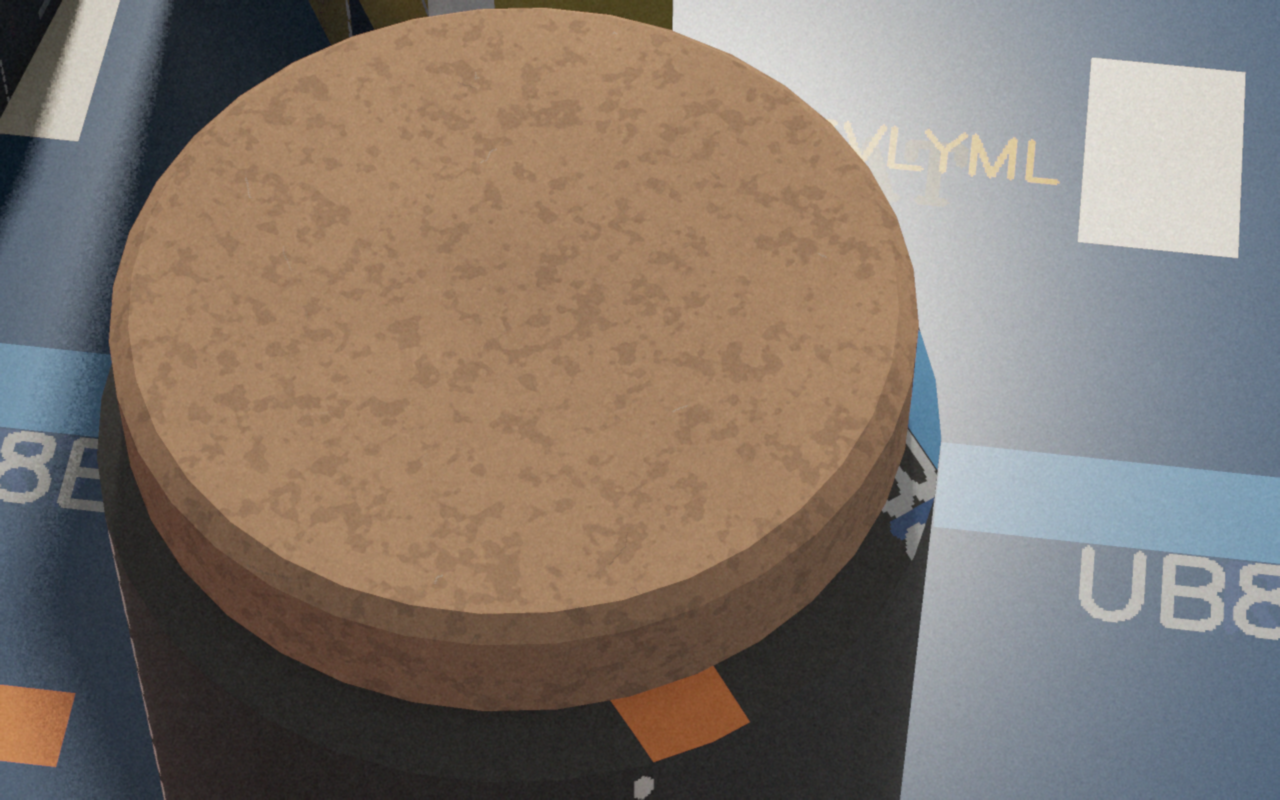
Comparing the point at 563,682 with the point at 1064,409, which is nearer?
the point at 563,682

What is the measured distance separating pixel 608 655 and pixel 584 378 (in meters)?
0.03

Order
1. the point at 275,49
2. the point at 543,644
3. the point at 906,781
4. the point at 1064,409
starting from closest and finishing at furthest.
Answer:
1. the point at 543,644
2. the point at 906,781
3. the point at 1064,409
4. the point at 275,49

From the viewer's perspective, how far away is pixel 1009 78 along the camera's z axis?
558 millimetres

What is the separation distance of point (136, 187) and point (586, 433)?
231 millimetres

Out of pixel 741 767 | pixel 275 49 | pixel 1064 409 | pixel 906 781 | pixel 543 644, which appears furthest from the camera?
pixel 275 49

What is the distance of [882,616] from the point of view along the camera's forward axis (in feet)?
1.12

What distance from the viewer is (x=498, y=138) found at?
349mm

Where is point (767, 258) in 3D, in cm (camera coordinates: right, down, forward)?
(1.2, -1.3, 34.0)

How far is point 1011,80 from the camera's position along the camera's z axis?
21.94 inches

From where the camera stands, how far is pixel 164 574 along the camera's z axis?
0.34m

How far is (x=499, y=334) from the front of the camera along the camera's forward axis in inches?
13.18

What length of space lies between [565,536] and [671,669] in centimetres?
1.6

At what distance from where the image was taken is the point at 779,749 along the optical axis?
13.41 inches

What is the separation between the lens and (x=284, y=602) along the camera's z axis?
321mm

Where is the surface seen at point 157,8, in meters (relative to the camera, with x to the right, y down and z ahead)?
(-0.076, -0.062, 0.566)

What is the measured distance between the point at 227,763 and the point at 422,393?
0.145 feet

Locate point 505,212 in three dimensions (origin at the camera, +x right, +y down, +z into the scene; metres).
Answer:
(-0.013, -0.018, 0.343)

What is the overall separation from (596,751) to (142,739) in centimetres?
17.0

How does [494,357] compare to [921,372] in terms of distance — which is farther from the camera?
[921,372]

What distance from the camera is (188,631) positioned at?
0.34 meters

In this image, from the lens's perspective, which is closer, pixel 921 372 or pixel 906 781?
pixel 921 372

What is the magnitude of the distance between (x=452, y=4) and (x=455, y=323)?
0.530ft
